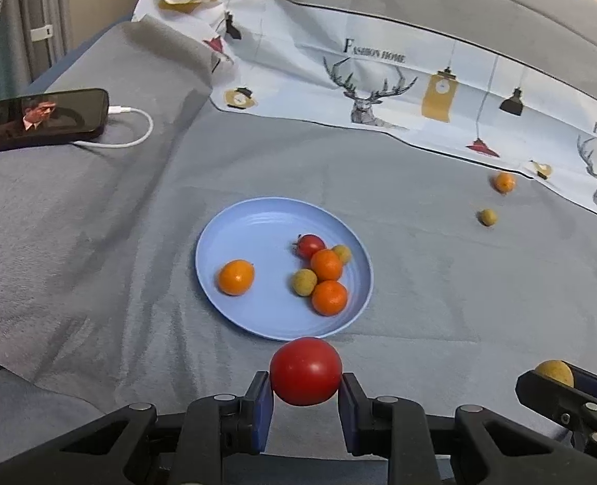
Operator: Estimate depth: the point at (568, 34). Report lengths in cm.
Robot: Roughly 57.2 cm
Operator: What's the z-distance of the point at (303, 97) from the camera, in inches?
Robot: Roughly 27.2 in
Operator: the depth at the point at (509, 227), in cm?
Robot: Roughly 56.7 cm
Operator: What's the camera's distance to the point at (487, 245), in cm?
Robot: Roughly 52.6 cm
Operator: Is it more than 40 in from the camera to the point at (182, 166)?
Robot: No
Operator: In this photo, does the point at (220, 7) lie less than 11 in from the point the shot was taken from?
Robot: No
